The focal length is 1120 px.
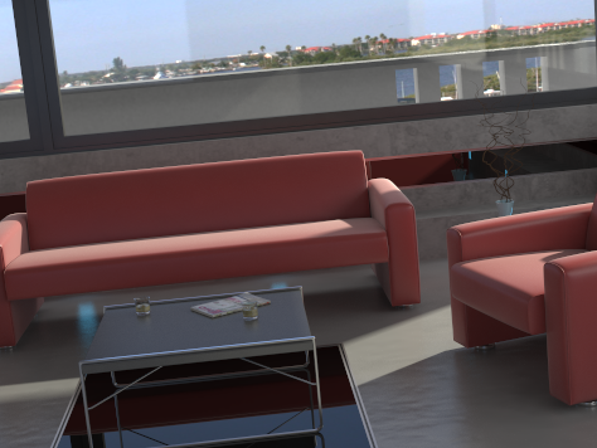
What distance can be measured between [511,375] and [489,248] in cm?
68

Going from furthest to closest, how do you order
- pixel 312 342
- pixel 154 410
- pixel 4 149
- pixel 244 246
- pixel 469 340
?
1. pixel 4 149
2. pixel 244 246
3. pixel 469 340
4. pixel 154 410
5. pixel 312 342

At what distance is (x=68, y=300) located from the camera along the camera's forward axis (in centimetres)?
779

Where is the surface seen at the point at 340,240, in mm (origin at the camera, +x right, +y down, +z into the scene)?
(248, 99, 6542)

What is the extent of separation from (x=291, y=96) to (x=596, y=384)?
3.97 metres

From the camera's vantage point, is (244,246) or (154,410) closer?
(154,410)

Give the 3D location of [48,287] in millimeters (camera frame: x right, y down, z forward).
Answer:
(-1440, 366, 6484)

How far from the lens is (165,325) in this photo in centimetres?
531

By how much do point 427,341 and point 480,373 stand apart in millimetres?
624

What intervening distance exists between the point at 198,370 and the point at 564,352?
2.05 m

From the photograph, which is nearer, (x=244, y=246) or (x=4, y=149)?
(x=244, y=246)

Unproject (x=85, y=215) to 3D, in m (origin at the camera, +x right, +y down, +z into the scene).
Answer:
(-1.38, -0.05, 7.26)

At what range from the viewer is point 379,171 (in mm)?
8196

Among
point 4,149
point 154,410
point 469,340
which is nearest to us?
point 154,410

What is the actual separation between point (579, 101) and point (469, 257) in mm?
3047

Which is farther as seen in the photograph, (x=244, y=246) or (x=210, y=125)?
(x=210, y=125)

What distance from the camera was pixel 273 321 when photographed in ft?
17.1

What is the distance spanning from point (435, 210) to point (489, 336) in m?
2.51

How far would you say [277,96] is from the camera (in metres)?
8.20

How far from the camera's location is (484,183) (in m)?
8.25

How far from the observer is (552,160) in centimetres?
826

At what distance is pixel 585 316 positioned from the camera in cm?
478

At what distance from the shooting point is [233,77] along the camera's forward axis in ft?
26.8
